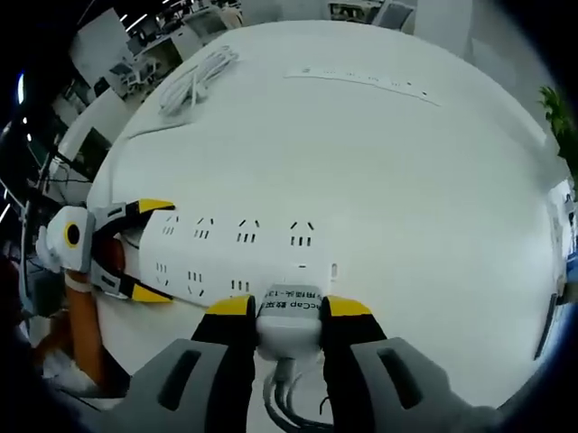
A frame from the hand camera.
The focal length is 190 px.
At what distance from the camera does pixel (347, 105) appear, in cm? 23.1 cm
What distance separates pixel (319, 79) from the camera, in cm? 26.2 cm
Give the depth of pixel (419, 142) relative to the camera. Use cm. 19.7 cm
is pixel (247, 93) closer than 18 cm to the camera no
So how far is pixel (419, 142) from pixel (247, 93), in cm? 27.8 cm
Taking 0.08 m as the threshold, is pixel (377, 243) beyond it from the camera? yes
